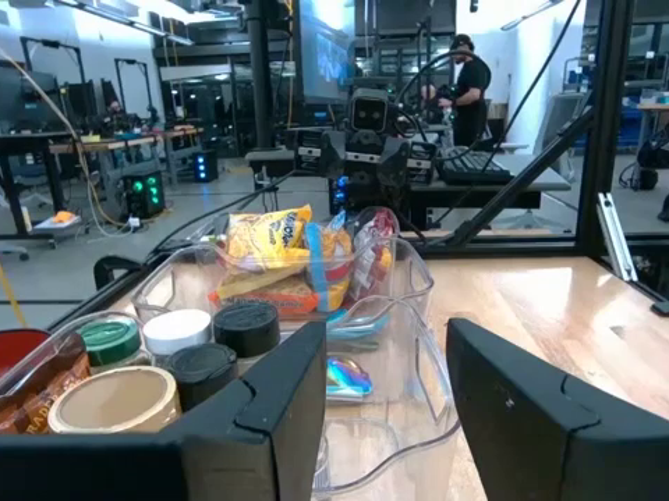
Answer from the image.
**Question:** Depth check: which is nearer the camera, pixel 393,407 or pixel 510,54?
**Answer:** Pixel 393,407.

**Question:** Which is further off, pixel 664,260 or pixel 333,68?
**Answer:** Pixel 333,68.

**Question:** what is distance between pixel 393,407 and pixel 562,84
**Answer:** 4760 millimeters.

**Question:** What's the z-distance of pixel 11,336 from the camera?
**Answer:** 420 millimeters.

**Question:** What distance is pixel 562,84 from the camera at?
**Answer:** 4278 millimeters.

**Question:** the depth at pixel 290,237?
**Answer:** 547 millimeters.

